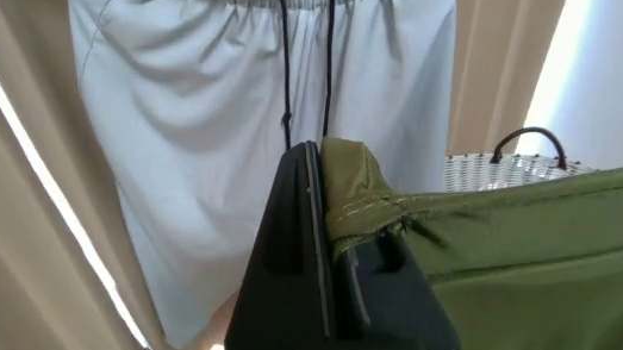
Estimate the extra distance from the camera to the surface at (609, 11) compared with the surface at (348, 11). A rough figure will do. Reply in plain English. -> The surface at (609, 11) sits 763 mm further back.
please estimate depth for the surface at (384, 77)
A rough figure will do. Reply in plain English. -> Maybe 355 mm.
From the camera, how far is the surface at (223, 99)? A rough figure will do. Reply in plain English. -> 425 mm.
